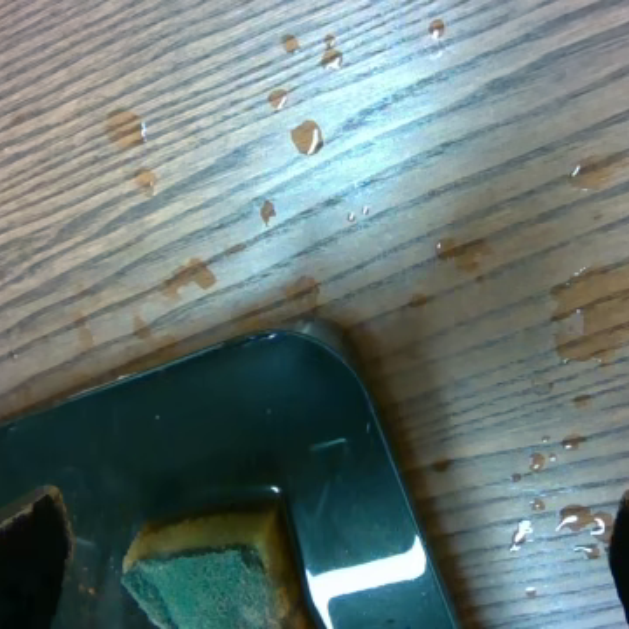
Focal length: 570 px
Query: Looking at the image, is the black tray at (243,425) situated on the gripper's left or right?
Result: left
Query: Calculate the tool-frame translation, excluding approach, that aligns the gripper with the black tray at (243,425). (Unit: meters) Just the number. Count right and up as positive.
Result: -0.034, -0.051
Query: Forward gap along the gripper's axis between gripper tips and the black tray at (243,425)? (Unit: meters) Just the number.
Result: 0.097
